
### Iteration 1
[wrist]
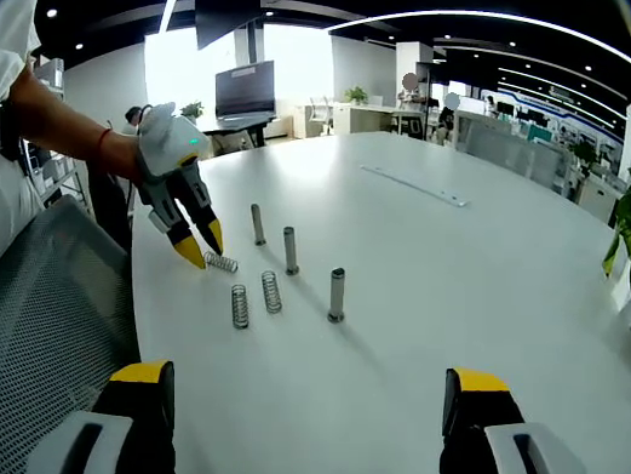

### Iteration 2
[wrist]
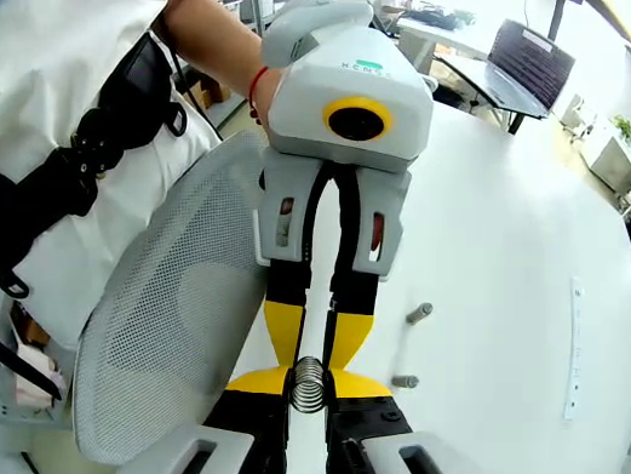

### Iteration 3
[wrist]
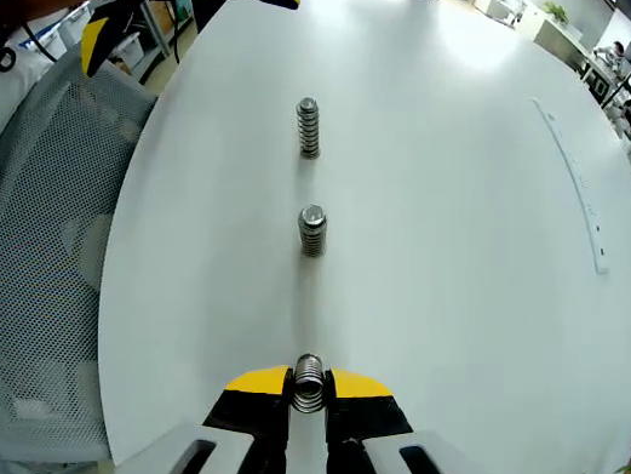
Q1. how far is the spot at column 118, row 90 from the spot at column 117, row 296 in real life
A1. around 24.4 cm

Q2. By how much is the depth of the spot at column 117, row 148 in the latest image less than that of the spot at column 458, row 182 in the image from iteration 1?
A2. 37.7 cm

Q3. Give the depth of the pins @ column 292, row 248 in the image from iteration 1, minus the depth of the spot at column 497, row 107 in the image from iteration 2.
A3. -19.1 cm

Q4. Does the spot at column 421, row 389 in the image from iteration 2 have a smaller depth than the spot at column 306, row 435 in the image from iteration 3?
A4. nope

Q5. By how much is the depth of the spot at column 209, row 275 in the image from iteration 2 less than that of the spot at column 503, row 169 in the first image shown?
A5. 50.3 cm

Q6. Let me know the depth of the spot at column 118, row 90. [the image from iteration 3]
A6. around 20.5 cm

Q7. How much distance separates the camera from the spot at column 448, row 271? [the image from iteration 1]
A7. around 29.8 cm

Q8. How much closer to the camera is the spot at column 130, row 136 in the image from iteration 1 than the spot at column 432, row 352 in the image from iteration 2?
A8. 5.2 cm

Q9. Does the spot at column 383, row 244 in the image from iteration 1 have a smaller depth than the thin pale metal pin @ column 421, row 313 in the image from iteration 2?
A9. nope

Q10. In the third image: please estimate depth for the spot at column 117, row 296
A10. around 17.0 cm

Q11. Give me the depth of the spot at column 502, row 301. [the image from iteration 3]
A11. around 17.1 cm

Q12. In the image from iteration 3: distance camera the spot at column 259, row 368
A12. around 15.7 cm

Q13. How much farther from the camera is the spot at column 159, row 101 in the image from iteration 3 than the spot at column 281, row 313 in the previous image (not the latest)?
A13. 11.9 cm

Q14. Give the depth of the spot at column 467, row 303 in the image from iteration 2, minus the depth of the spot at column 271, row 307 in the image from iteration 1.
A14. 6.8 cm

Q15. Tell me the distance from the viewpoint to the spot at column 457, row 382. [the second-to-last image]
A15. around 26.5 cm

